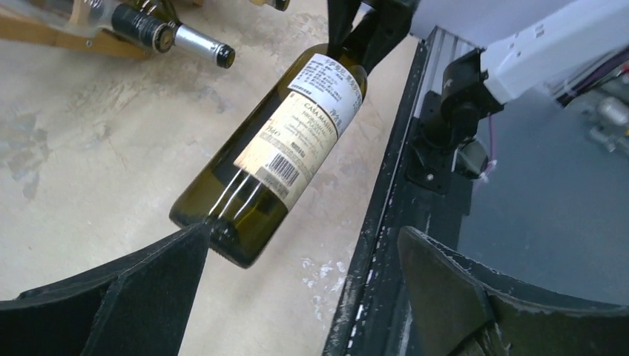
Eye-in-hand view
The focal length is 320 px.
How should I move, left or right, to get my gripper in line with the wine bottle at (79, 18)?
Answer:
left
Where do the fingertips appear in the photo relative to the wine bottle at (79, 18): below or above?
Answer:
below
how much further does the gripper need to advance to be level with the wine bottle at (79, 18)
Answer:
about 9.0 inches
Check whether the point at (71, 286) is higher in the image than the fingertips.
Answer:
no
